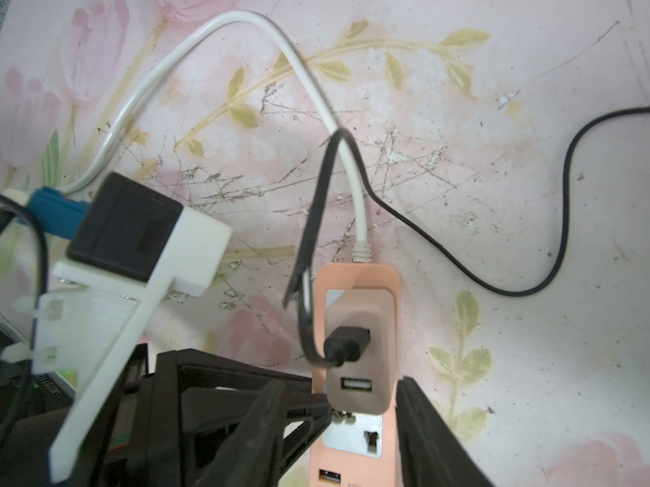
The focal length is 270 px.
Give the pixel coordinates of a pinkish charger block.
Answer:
[381,337]

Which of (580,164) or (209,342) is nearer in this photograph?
(580,164)

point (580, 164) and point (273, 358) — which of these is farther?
point (273, 358)

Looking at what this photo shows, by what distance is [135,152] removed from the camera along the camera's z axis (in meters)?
0.253

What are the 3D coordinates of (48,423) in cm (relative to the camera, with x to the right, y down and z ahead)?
(-10.5, 6.4, 11.0)

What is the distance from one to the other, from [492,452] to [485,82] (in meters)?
0.211

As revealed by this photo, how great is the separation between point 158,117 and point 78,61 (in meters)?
0.125

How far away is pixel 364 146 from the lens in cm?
18.9

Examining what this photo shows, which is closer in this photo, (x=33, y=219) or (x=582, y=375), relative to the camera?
(x=33, y=219)

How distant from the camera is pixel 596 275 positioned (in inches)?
5.73

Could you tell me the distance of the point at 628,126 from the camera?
5.63 inches

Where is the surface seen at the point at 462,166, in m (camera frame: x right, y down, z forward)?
(0.087, -0.046, 0.169)

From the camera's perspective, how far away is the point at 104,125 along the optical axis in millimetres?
265

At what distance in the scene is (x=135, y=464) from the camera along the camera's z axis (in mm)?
90

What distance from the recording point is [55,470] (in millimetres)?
92

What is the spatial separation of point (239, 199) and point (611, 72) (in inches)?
9.76

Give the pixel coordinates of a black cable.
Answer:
[346, 343]

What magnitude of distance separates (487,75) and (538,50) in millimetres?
30

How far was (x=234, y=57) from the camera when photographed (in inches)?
8.85
